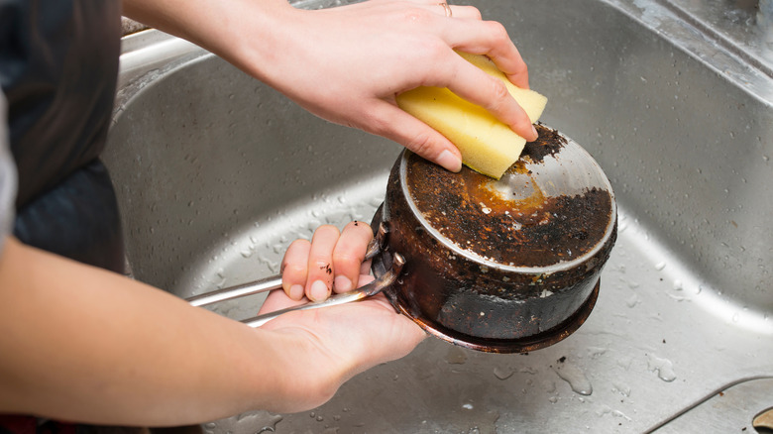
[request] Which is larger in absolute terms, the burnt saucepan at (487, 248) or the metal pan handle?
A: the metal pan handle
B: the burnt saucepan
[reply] B
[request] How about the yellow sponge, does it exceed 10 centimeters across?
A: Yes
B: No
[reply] B
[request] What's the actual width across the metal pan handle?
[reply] 3.0 centimeters
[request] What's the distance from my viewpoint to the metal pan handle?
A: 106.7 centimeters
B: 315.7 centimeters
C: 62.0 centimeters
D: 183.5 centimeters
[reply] C
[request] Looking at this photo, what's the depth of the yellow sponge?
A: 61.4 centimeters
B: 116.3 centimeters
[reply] A
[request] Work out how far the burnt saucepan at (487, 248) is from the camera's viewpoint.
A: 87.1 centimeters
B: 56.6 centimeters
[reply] B
